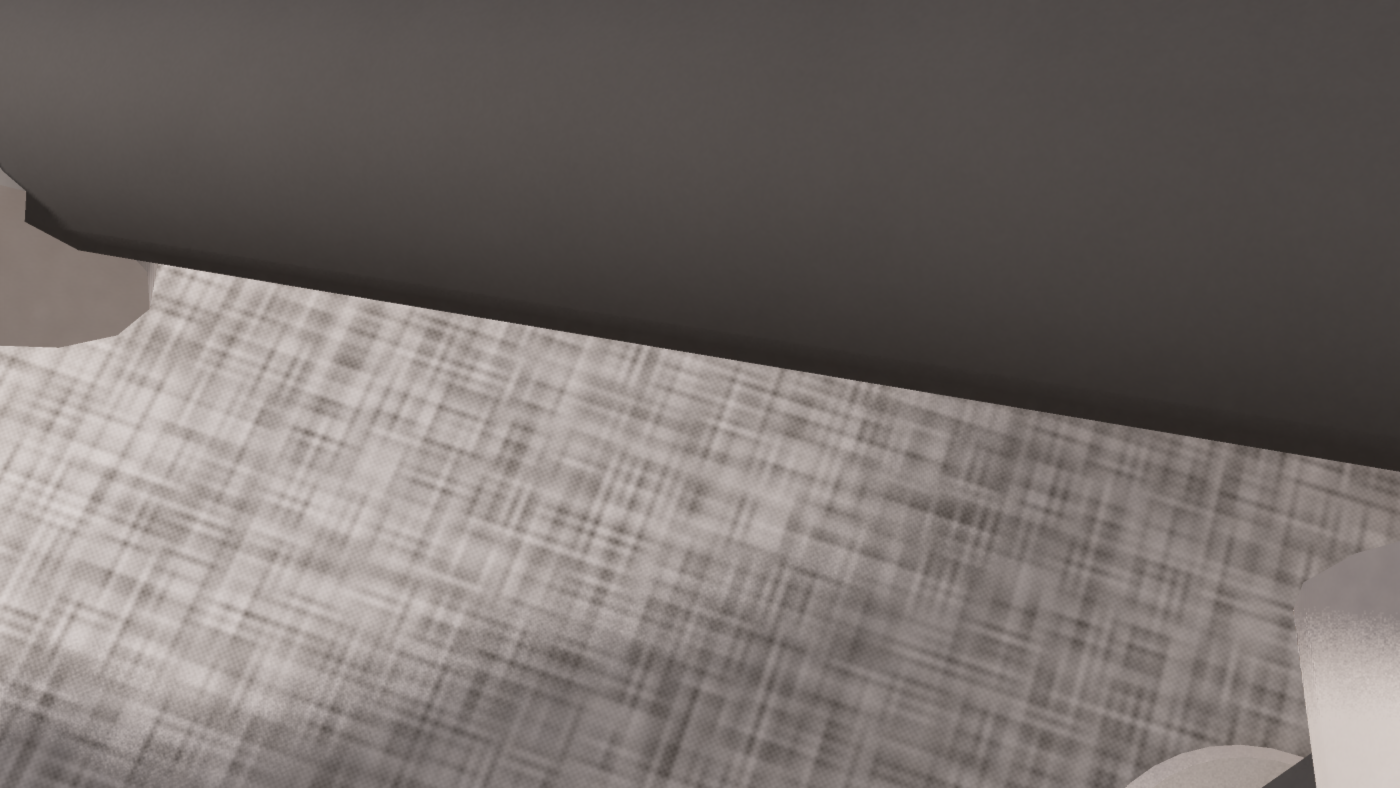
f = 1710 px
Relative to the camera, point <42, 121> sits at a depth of 277 millimetres.
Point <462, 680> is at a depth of 453 millimetres.
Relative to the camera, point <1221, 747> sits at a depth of 418 millimetres.
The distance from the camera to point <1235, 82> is 162 millimetres.
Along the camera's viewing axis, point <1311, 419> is 166 millimetres out.
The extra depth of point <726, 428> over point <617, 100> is 281 millimetres.
